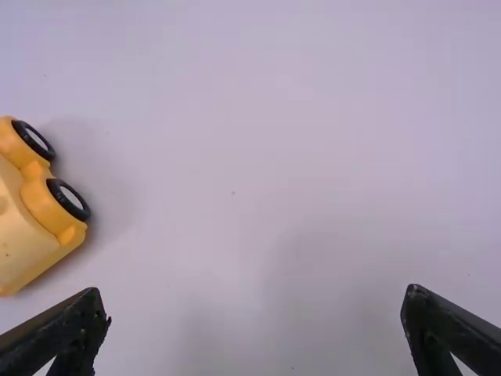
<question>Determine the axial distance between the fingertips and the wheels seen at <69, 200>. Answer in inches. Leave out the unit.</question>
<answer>2.6</answer>
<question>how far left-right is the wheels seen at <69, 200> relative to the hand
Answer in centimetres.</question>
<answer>left by 9.3</answer>
